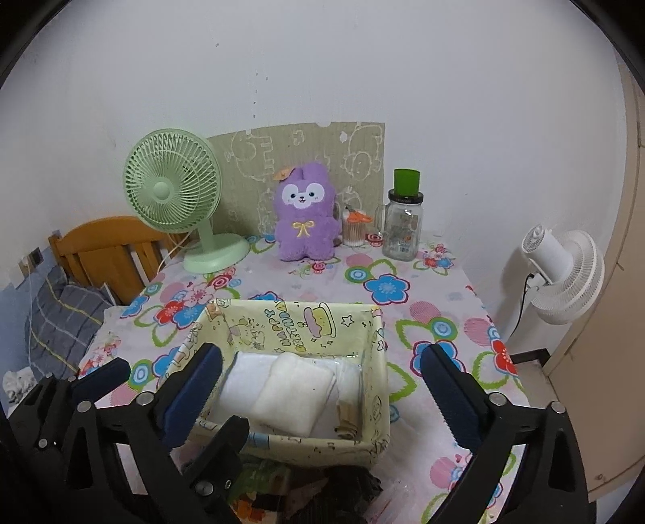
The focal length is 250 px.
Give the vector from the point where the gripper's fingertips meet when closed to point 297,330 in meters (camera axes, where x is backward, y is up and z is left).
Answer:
(-0.153, -0.026, 0.027)

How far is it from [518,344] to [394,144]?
1.098 m

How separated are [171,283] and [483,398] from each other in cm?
58.1

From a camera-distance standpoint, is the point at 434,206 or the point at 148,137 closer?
the point at 148,137

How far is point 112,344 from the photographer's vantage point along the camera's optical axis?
0.334 metres

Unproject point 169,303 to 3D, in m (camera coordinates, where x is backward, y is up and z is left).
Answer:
(-0.434, -0.056, 0.305)

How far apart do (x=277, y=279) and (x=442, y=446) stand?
0.400 m

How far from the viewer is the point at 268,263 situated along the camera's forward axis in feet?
1.758

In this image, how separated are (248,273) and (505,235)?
0.731 m

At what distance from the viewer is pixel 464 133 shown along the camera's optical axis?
1.524 feet

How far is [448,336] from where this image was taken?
0.332m

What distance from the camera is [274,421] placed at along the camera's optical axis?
0.728ft

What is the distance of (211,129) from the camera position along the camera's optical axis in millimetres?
508

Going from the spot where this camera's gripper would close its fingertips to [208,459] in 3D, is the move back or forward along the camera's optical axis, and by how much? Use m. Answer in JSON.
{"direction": "back", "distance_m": 0.058}

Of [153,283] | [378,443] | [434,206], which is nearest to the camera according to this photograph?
[378,443]

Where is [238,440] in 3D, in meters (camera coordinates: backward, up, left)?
(-0.095, -0.078, 0.039)

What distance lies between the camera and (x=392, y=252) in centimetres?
50.8

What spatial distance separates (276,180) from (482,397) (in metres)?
0.612

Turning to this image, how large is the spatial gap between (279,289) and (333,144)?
35.7 cm

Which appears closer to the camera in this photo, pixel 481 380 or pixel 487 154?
pixel 481 380

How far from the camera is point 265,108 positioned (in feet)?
1.571

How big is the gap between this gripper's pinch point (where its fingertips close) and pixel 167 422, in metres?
0.088

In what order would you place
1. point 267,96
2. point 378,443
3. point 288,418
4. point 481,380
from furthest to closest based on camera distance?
point 267,96 > point 481,380 > point 288,418 > point 378,443

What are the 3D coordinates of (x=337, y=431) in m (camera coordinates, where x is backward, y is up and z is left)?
(-0.206, -0.150, -0.016)

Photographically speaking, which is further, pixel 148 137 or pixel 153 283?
pixel 153 283

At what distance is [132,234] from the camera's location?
0.650 m

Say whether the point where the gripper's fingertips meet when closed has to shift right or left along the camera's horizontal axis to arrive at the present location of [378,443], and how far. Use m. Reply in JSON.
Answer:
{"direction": "right", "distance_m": 0.038}
